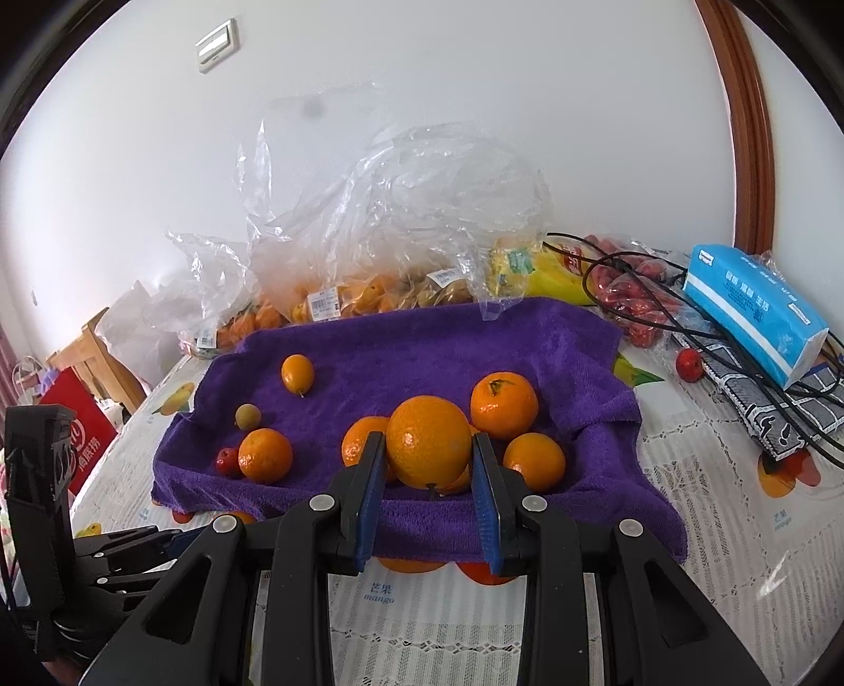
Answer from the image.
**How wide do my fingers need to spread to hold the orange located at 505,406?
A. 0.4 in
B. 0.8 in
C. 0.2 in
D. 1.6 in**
D

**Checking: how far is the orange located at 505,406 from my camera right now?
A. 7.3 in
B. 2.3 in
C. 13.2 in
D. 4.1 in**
A

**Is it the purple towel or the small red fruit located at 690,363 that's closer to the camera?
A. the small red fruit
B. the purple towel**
A

